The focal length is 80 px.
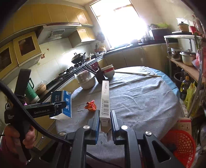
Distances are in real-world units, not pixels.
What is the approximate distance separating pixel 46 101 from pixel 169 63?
151.2cm

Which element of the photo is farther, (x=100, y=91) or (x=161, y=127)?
(x=100, y=91)

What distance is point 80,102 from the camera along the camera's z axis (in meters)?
0.573

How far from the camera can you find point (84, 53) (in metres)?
1.449

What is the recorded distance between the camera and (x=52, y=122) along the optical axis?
62.5 cm

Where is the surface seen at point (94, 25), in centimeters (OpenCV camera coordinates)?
(-27.3, -188.2, 170.3)

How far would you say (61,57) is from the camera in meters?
1.339

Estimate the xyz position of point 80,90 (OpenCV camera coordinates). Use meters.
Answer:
(-0.238, -0.010, 0.781)

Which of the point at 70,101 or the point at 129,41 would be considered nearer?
the point at 70,101

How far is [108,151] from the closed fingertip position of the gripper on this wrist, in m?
0.188

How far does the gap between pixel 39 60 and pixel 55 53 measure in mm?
380

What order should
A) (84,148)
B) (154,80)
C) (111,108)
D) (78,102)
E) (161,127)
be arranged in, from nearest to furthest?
(84,148)
(161,127)
(111,108)
(154,80)
(78,102)

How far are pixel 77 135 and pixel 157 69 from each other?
1761 mm

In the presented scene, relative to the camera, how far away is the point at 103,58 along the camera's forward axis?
5.410 ft

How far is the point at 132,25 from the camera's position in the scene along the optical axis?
57.33 inches

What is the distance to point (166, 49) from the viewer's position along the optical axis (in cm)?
102.2

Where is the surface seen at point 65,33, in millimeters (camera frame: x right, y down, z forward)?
(-805, -1188, 1154)

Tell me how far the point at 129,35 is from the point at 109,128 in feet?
7.525

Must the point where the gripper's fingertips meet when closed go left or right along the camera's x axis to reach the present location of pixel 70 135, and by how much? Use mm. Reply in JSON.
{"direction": "left", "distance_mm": 34}

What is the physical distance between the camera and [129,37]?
1.713m

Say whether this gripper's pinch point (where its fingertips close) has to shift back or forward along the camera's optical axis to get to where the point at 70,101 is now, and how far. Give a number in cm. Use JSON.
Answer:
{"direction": "forward", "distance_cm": 10.9}

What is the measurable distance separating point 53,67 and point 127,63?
58.10 inches

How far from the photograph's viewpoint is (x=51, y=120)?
61.7 cm

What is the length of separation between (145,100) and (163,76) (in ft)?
0.867

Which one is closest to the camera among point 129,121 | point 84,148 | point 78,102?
point 84,148

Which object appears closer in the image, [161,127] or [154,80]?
[161,127]

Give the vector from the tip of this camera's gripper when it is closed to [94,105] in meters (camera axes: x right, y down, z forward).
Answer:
(-0.054, 0.044, 0.296)
